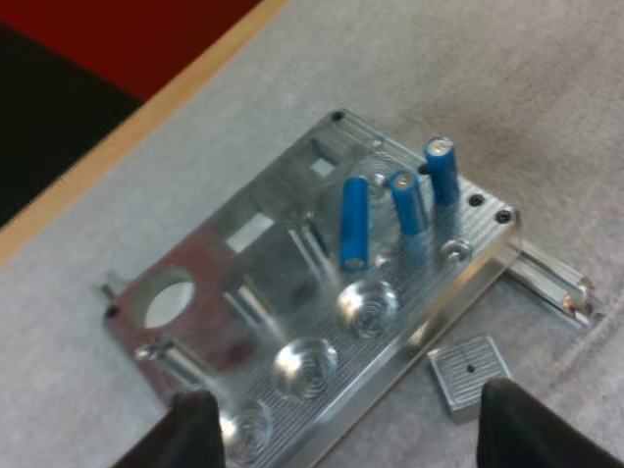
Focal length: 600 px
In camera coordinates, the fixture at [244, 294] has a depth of 36 cm.
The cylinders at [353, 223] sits 39 cm from the camera.
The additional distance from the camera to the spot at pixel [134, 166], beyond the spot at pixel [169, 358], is 26 cm.
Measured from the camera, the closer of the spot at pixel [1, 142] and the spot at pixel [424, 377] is the spot at pixel [424, 377].
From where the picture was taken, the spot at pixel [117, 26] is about 92 cm away.
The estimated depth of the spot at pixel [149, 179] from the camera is 59 cm.
